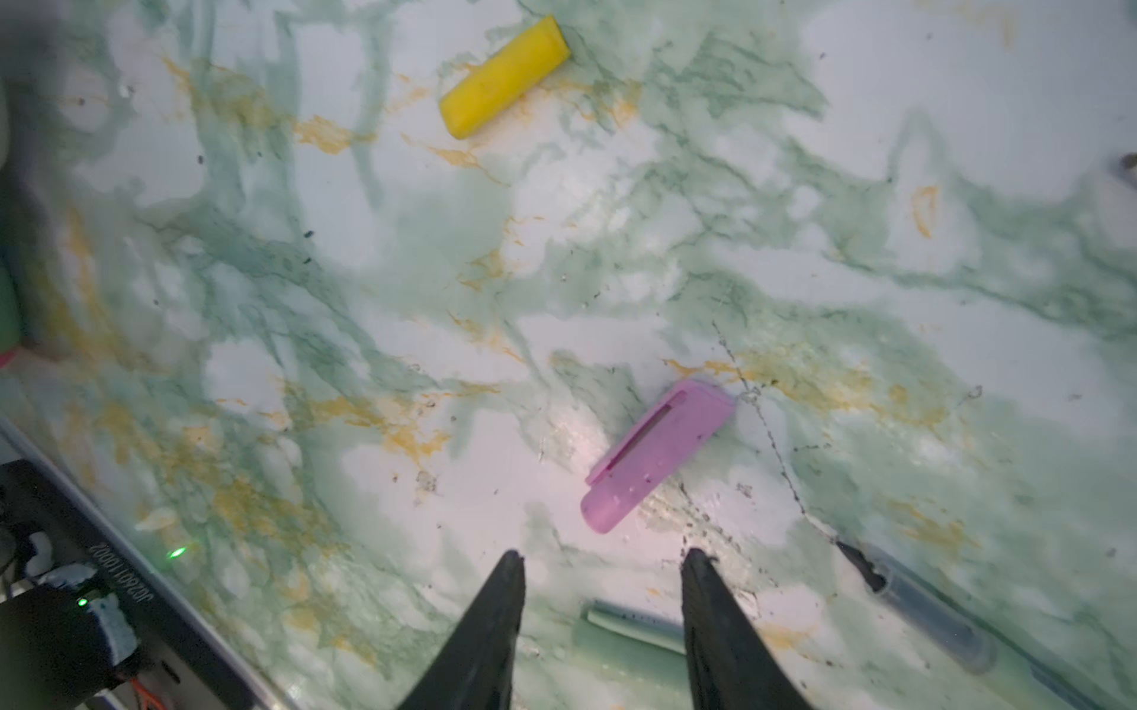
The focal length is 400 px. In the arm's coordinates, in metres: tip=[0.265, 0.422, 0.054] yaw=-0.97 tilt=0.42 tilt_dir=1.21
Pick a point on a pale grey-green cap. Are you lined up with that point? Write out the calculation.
Pale grey-green cap: at (634, 628)
Going straight down, the gripper lands at: (616, 508)
Offset right in the image ≈ 0.006 m
Offset up in the image ≈ -0.045 m
Image right, in the arm's axes = (cos(yaw), sin(yaw)) = (cos(-0.97), sin(-0.97)) = (0.565, -0.825)
Image up, in the arm's axes = (-sin(yaw), cos(yaw)) = (0.825, 0.565)
Move = offset right × image right + offset up × image up = 0.006 × (0.565, -0.825) + (-0.045) × (0.825, 0.565) = (-0.034, -0.030) m
Goal = tip + move = (0.265, 0.422) + (-0.034, -0.030) = (0.231, 0.392) m
Length of the move = √((-0.034)² + (-0.030)²) = 0.045 m
Lined up (within 0.02 m)? 0.045 ≥ 0.02, so no
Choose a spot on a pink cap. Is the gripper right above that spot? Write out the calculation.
Pink cap: at (658, 454)
Going straight down, the gripper lands at: (616, 508)
Offset right in the image ≈ 0.012 m
Offset up in the image ≈ 0.018 m
Image right, in the arm's axes = (cos(yaw), sin(yaw)) = (cos(-0.97), sin(-0.97)) = (0.565, -0.825)
Image up, in the arm's axes = (-sin(yaw), cos(yaw)) = (0.825, 0.565)
Move = offset right × image right + offset up × image up = 0.012 × (0.565, -0.825) + 0.018 × (0.825, 0.565) = (0.022, 0.000) m
Goal = tip + move = (0.265, 0.422) + (0.022, 0.000) = (0.287, 0.422) m
Length of the move = √(0.022² + 0.000²) = 0.022 m
Lined up (within 0.02 m)? 0.022 ≥ 0.02, so no
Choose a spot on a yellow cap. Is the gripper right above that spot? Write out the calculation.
Yellow cap: at (504, 74)
Going straight down, the gripper lands at: (616, 508)
Offset right in the image ≈ -0.035 m
Offset up in the image ≈ 0.122 m
Image right, in the arm's axes = (cos(yaw), sin(yaw)) = (cos(-0.97), sin(-0.97)) = (0.565, -0.825)
Image up, in the arm's axes = (-sin(yaw), cos(yaw)) = (0.825, 0.565)
Move = offset right × image right + offset up × image up = -0.035 × (0.565, -0.825) + 0.122 × (0.825, 0.565) = (0.081, 0.098) m
Goal = tip + move = (0.265, 0.422) + (0.081, 0.098) = (0.346, 0.520) m
Length of the move = √(0.081² + 0.098²) = 0.127 m
Lined up (within 0.02 m)? 0.127 ≥ 0.02, so no
